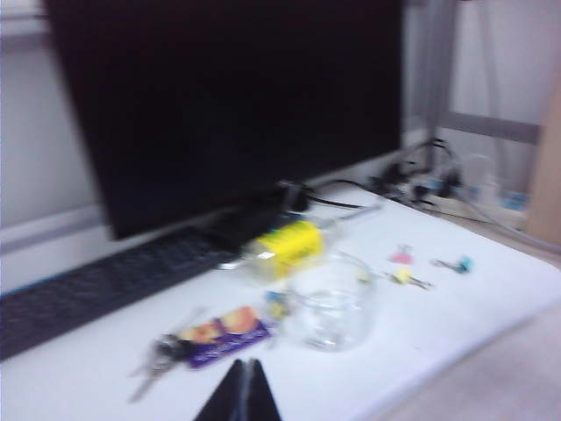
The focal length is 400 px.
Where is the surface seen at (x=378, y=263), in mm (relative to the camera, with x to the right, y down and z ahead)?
(132, 76, 581)

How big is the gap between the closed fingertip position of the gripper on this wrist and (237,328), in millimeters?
400

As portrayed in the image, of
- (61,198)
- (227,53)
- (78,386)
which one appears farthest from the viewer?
(61,198)

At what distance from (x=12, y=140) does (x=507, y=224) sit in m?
0.828

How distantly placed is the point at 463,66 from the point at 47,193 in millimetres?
837

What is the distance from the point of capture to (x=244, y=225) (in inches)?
25.72

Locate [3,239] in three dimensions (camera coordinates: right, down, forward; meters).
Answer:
(-0.402, 0.039, 0.565)

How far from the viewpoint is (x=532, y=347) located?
49.4 cm

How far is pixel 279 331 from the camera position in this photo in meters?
0.473

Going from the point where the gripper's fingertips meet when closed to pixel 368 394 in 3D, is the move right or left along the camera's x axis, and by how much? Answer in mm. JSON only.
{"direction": "right", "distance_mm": 87}

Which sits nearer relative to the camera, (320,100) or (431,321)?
(431,321)

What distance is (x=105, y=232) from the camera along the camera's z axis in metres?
0.635

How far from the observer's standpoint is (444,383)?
0.457 metres

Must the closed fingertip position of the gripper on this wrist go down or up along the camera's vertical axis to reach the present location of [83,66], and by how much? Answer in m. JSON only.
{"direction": "up", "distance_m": 0.207}

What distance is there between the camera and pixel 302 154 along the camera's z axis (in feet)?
2.185

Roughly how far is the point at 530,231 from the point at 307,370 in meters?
0.521

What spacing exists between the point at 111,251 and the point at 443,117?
2.497ft

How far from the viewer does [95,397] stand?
1.352 feet

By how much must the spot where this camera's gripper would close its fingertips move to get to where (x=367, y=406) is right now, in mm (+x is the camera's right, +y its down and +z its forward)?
(84, 145, 280)

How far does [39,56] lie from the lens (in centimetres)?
53.4

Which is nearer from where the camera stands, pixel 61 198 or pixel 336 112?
pixel 61 198

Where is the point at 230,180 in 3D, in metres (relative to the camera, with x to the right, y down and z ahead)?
(-0.088, -0.049, 0.615)

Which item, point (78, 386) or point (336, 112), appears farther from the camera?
point (336, 112)

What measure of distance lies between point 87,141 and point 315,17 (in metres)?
0.362

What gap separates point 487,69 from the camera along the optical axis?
0.828 meters

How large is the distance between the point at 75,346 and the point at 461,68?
2.901ft

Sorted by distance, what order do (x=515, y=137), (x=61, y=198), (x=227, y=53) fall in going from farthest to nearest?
(x=515, y=137), (x=61, y=198), (x=227, y=53)
